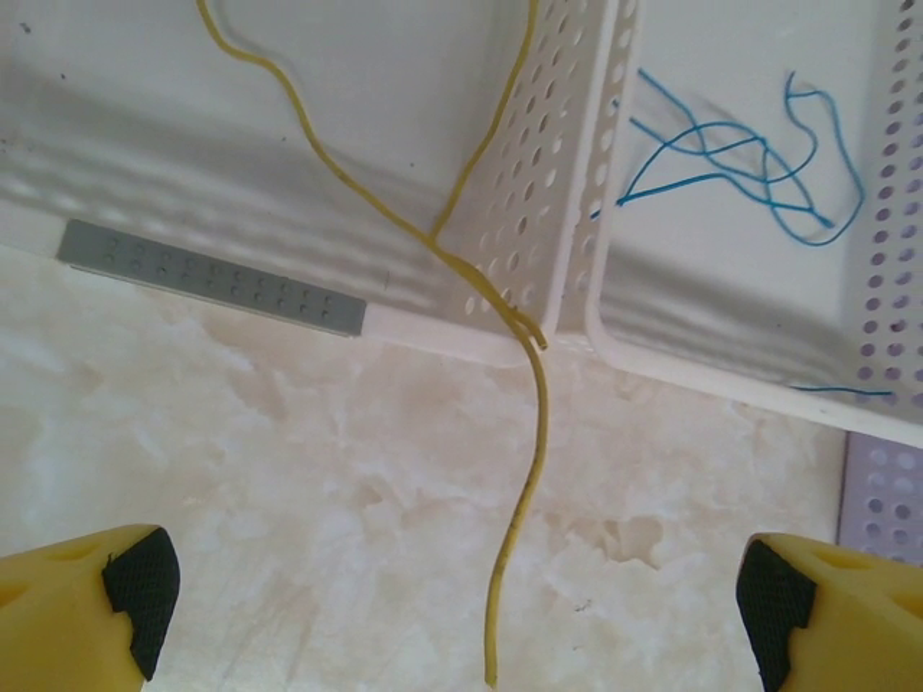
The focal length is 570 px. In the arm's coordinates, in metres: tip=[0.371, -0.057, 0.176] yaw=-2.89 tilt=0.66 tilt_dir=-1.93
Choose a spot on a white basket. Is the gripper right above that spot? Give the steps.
White basket: at (555, 173)
Where the gripper would land: (299, 455)
Gap right in the image ≈ 0.081 m
Gap up in the image ≈ 0.111 m
Image right, in the arm's axes = (cos(yaw), sin(yaw)) = (cos(-2.89), sin(-2.89)) = (-0.969, -0.249)
Image up, in the arm's axes = (-sin(yaw), cos(yaw)) = (0.249, -0.969)
Move = gap right × image right + gap up × image up = 0.081 × (-0.969, -0.249) + 0.111 × (0.249, -0.969) = (-0.051, -0.128) m
Target = tip + move = (0.371, -0.057) + (-0.051, -0.128) = (0.320, -0.185) m
Length of the move = √((-0.051)² + (-0.128)²) = 0.138 m
Lined up (within 0.02 m)? 0.138 ≥ 0.02, so no
